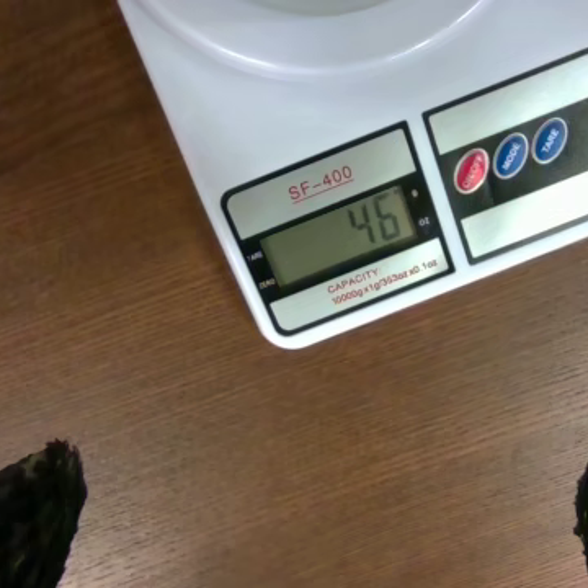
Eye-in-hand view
Would the display at x=366, y=227 make it through a 40 millimetres-wide passage?
yes
How far do you reckon the display at x=366, y=227 is from the white scale at x=410, y=131? [mm] Roughly is fine. Tell me briefly.
Around 36 millimetres.
Sanity check: how long is the display at x=366, y=227 really? [mm] Roughly is fine. Answer in a sentence.
It's about 52 millimetres long.
Camera distance of the display at x=366, y=227? [mm] Roughly is fine. Answer in a sentence.
That's 186 millimetres.
